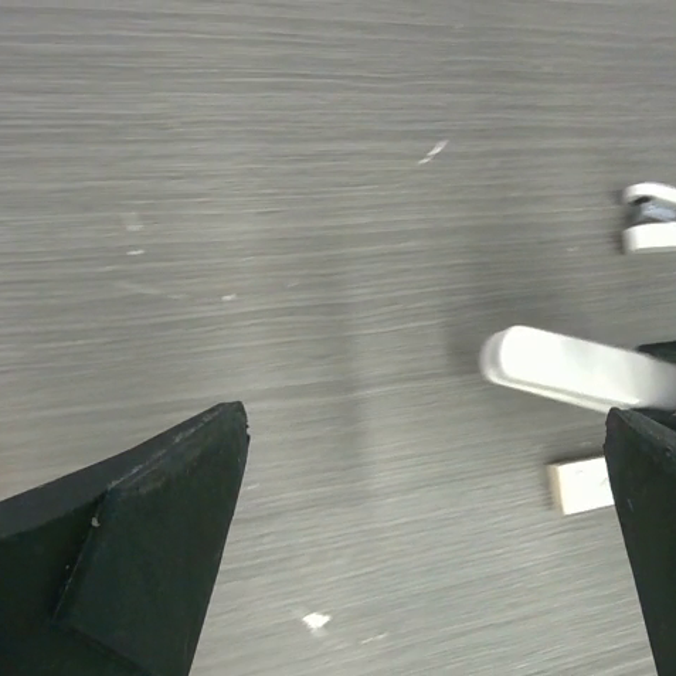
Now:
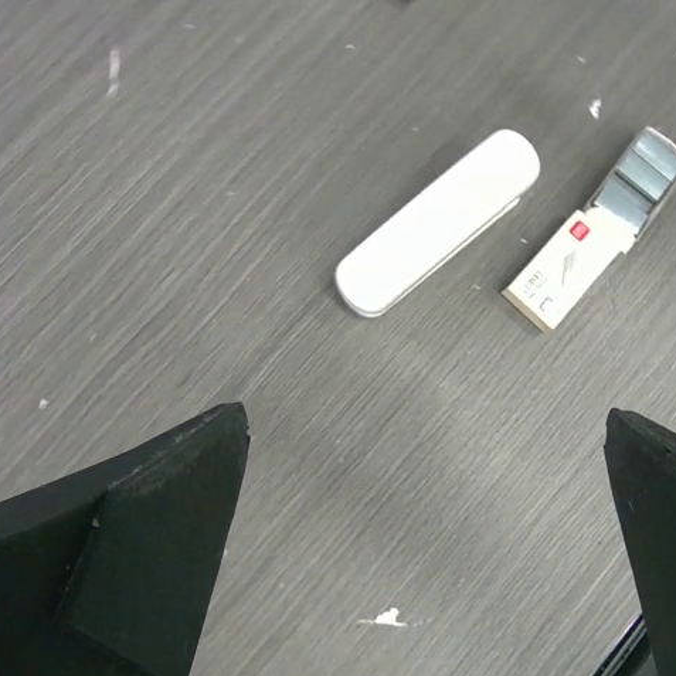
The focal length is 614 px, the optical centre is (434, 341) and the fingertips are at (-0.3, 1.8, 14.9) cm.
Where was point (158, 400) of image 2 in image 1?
[295, 354]
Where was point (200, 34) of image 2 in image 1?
[494, 173]
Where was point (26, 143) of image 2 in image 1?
[352, 148]
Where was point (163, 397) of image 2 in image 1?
[300, 355]
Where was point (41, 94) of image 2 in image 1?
[384, 130]
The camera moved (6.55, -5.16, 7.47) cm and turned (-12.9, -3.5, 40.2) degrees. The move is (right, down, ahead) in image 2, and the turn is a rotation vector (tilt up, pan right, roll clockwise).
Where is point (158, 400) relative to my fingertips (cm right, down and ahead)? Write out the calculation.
Same point in image 1: (295, 354)
Lens distortion: small
Corrected for the turn = (295, 354) rotated by (12.9, 3.5, -40.2) degrees = (325, 300)
Shift in x = 325 - 158 = 167 px
Pixels from centre = 325 - 434 = -109 px
Depth = (focal length * move right - pixels from centre * move ahead) / shift = (614 * 6.55 - (-109) * 7.47) / 167 = (4021.7 - (-814.23)) / 167 = 4835.93 / 167 = 29.0 cm
Right of the camera = (x - centre x) * depth / focal length = (158 - 434) * 29.0 / 614 = -13.0 cm
Down from the camera = (y - centre y) * depth / focal length = (400 - 341) * 29.0 / 614 = 2.8 cm
From the fingertips = (right, down, depth) - fingertips = (-13.0, 2.8, 29.0) - (-0.3, 1.8, 14.9) = (-12.7, 1.0, 14.1) cm
Between the fingers? no
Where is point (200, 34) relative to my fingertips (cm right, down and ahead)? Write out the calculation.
Same point in image 1: (494, 173)
Lens distortion: small
Corrected for the turn = (494, 173) rotated by (12.9, 3.5, -40.2) degrees = (352, 11)
Shift in x = 352 - 200 = 152 px
Pixels from centre = 352 - 434 = -82 px
Depth = (focal length * move right - pixels from centre * move ahead) / shift = (614 * 6.55 - (-82) * 7.47) / 152 = (4021.7 - (-612.54)) / 152 = 4634.24 / 152 = 30.5 cm
Right of the camera ≈ -11.8 cm
Down from the camera ≈ -15.4 cm
From the fingertips = (right, down, depth) - fingertips = (-11.8, -15.4, 30.5) - (-0.3, 1.8, 14.9) = (-11.5, -17.2, 15.6) cm
Between the fingers? no
